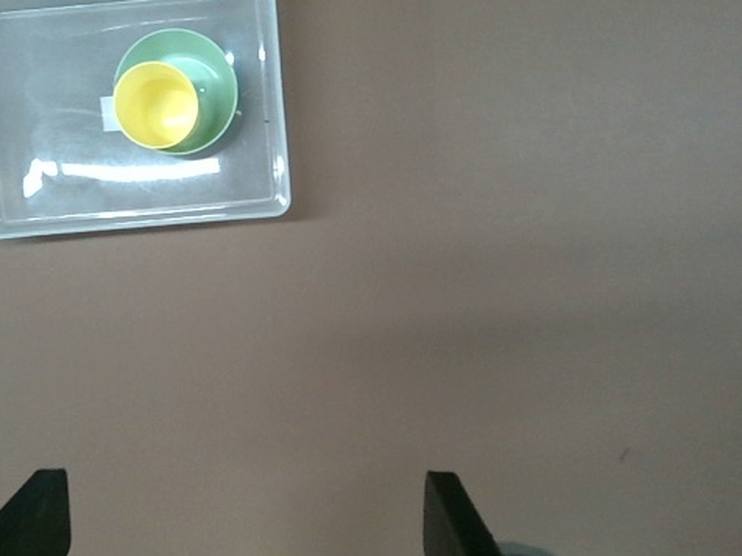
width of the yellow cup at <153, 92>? 2.9 inches.
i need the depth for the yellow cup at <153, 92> 22.0 inches.
